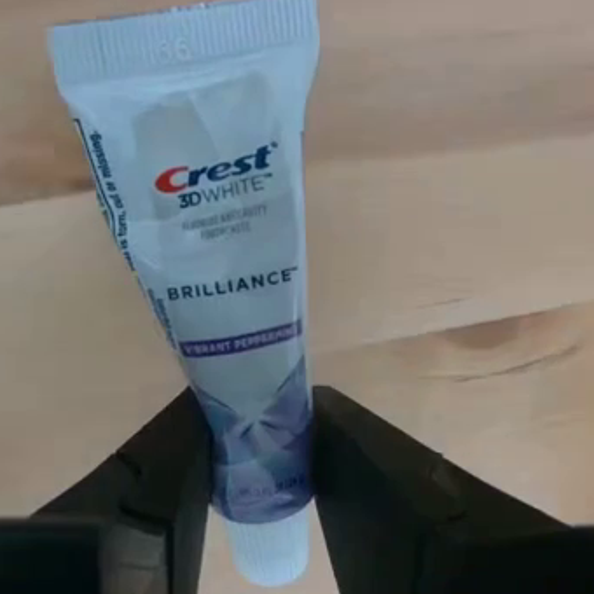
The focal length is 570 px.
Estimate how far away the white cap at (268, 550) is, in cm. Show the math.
Real span ≈ 1.5 cm
Edge pixels: (233, 557), (309, 543)
Span in pixels = √((309 - 233)² + (557 - 543)²) = 77 px
Depth = focal length · real span / span in pixels = 570 · 1.5 / 77 = 11.1 cm
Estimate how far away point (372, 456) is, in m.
0.074
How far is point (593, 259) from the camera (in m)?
0.140
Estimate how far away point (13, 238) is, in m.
0.121
